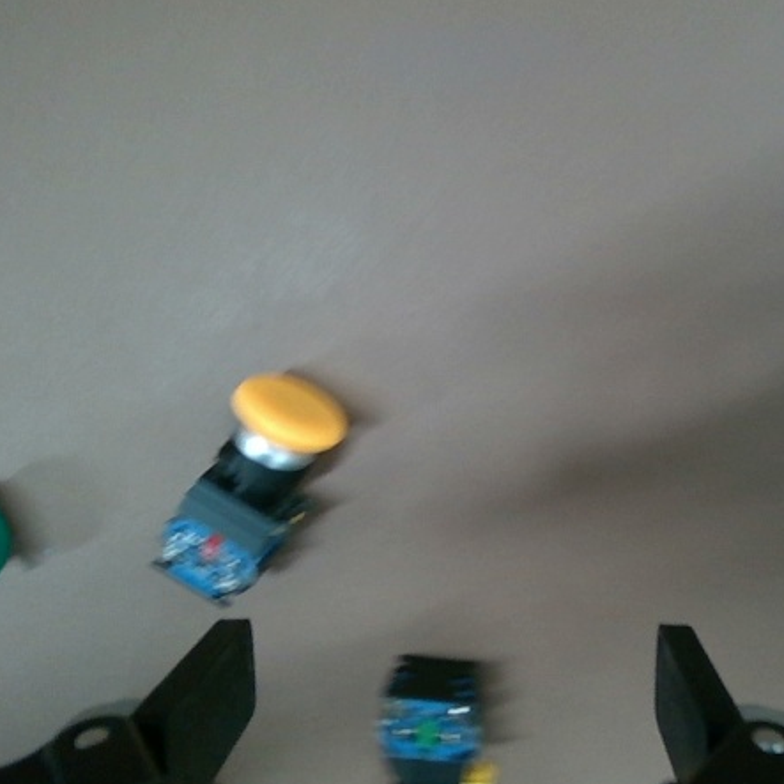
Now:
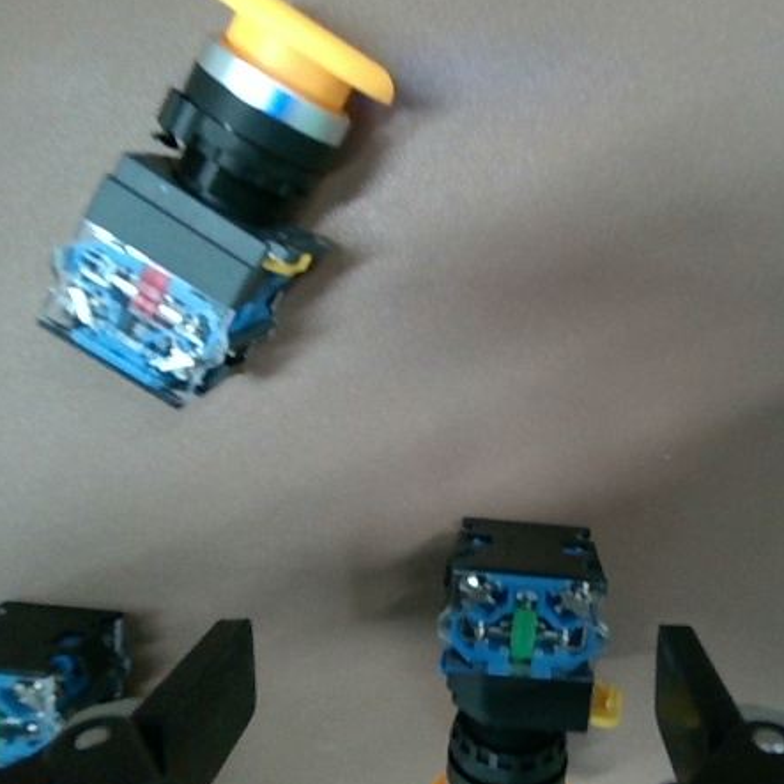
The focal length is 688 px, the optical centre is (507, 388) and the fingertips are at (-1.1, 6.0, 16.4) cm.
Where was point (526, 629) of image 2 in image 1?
[430, 731]
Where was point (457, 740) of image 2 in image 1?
out of view
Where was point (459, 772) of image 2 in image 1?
out of view
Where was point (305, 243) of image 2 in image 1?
[298, 507]
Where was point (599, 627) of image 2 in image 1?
[474, 729]
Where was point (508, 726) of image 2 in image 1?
out of view
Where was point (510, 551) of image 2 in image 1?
[420, 681]
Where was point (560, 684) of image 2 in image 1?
[451, 764]
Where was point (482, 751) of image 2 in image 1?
out of view
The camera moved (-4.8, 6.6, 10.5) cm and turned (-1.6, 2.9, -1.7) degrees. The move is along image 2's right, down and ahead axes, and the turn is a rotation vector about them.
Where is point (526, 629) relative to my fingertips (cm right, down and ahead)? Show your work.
Match in image 1: (430, 731)
Lens distortion: small
Without the rotation = (430, 731) rotated by (1.6, -2.9, 1.7) degrees = (386, 707)
Shift in x = 386 - 526 = -140 px
Pixels from centre = 386 - 507 = -121 px
Depth = (focal length * move right - pixels from centre * move ahead) / shift = (688 * (-4.8) - (-121) * 10.5) / (-140) = (-3302.4 - (-1270.5)) / (-140) = -2031.9 / (-140) = 14.5 cm
Right of the camera = (x - centre x) * depth / focal length = (526 - 507) * 14.5 / 688 = 0.4 cm
Down from the camera = (y - centre y) * depth / focal length = (629 - 388) * 14.5 / 688 = 5.1 cm
From the fingertips = (right, down, depth) - fingertips = (0.4, 5.1, 14.5) - (-1.1, 6.0, 16.4) = (1.5, -0.9, -1.9) cm
Would the fingertips close on that exact spot? maybe
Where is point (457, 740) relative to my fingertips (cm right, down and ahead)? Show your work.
Match in image 1: out of view, so can't triangulate
Depth by eye ≈ 15.6 cm
Right of the camera = (x - centre x) * depth / focal length = (457 - 507) * 15.6 / 688 = -1.1 cm
Down from the camera = (y - centre y) * depth / focal length = (740 - 388) * 15.6 / 688 = 8.0 cm
From the fingertips = (right, down, depth) - fingertips = (-1.1, 8.0, 15.6) - (-1.1, 6.0, 16.4) = (0.0, 2.0, -0.8) cm
Would the fingertips close on that exact spot? no
